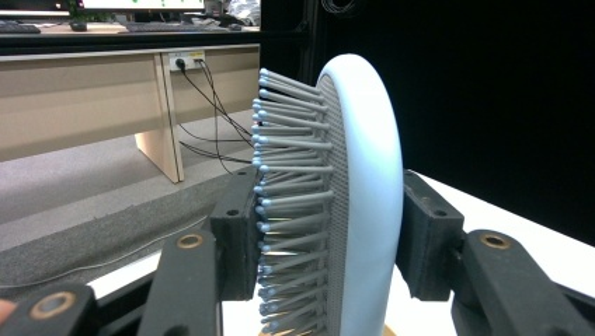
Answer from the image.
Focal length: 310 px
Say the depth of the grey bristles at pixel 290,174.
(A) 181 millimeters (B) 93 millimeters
B
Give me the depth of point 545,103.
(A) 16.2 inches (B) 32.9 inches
B
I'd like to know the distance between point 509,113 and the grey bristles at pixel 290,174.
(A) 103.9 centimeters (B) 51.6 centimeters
A
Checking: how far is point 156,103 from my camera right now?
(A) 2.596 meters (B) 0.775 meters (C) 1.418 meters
C
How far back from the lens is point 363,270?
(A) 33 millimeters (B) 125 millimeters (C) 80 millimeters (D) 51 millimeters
C
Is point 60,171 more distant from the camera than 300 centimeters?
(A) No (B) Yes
A
